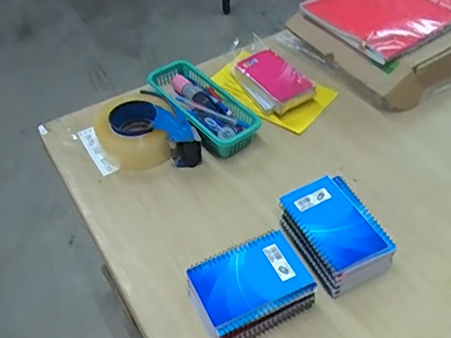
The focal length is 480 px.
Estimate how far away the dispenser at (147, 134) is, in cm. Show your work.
Endpoints: (94, 129), (196, 129)
Actual span ~ 16.1 cm
Span in the image = 196 - 94 = 102 px
Distance = focal length * actual span / span in the image = 480 * 16.1 / 102 = 75.8 cm
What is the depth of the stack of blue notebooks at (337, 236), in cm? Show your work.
Endpoints: (302, 186), (367, 279)
Actual span ~ 14.8 cm
Span in the image = sqrt((367 - 302)**2 + (279 - 186)**2) = 113 px
Distance = focal length * actual span / span in the image = 480 * 14.8 / 113 = 62.9 cm
